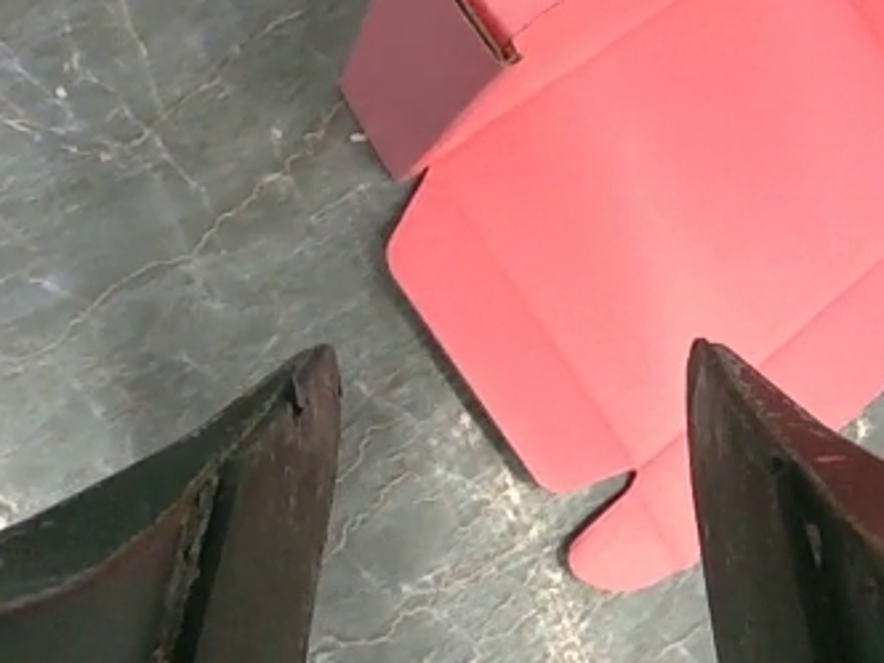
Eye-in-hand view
- the paper box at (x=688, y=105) offset left or right of the fingertips: 41 millimeters to the right
- TCP approach distance the paper box: 98 millimeters
